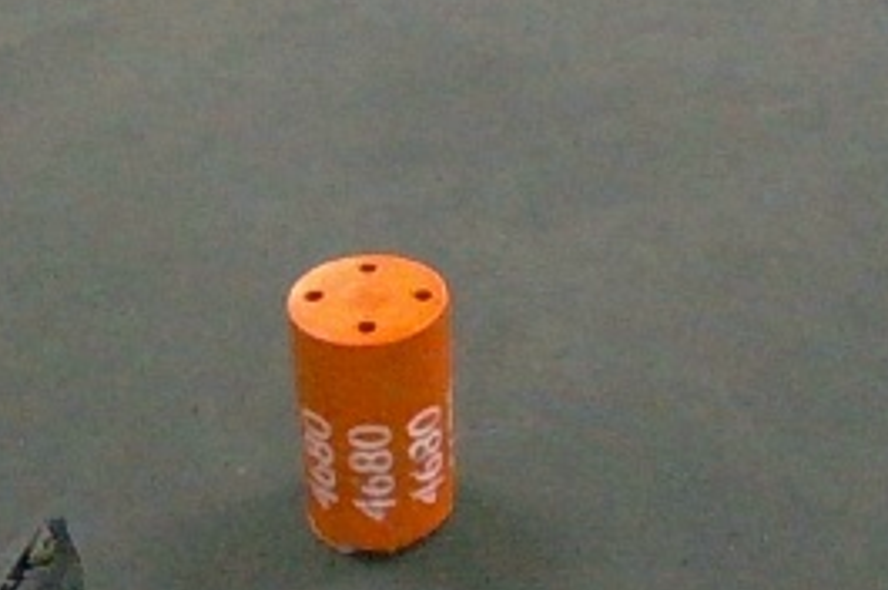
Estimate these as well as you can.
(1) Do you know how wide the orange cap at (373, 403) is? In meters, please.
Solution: Around 0.044 m, I'd say.
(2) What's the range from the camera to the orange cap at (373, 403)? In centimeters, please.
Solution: Close to 36.6 cm.
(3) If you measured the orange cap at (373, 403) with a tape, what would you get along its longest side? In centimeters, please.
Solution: 8.7 cm or so.
